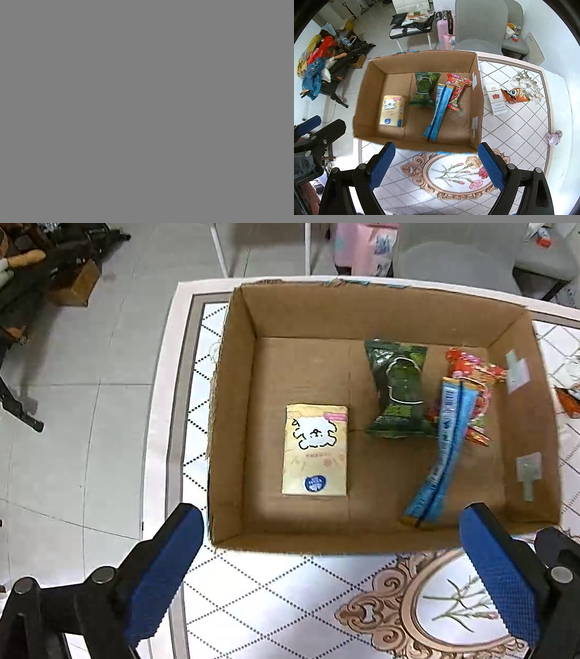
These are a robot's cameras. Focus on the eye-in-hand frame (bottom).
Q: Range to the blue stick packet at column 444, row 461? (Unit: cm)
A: 33.1 cm
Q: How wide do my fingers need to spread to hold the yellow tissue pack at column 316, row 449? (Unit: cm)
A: 6.3 cm
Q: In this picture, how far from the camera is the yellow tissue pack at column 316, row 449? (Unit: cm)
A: 32.2 cm
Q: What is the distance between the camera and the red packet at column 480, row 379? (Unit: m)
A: 0.369 m
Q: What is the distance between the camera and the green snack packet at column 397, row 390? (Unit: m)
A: 0.348 m
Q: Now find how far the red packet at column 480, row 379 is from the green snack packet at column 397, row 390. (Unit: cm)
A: 11.3 cm
